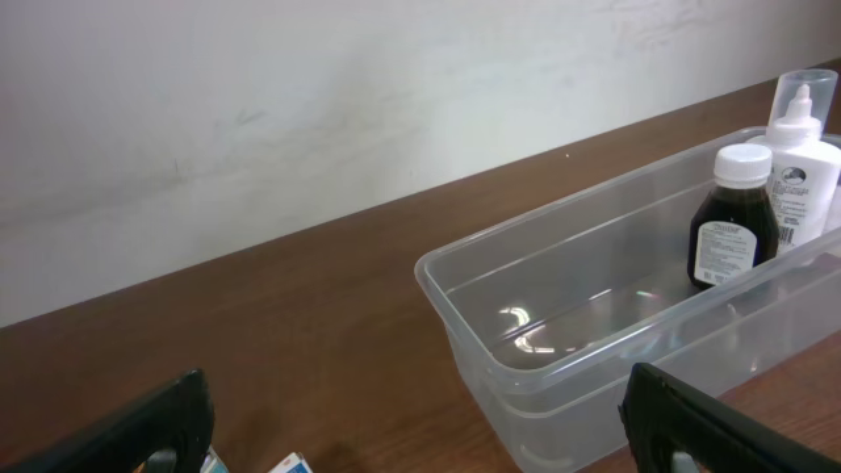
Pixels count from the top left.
**Report the 3D vector pointing from the gripper's fingertips to the white spray bottle. Axes: x right, y down, z forward. Units: centimetres.**
(27.3, -9.0, 20.3)

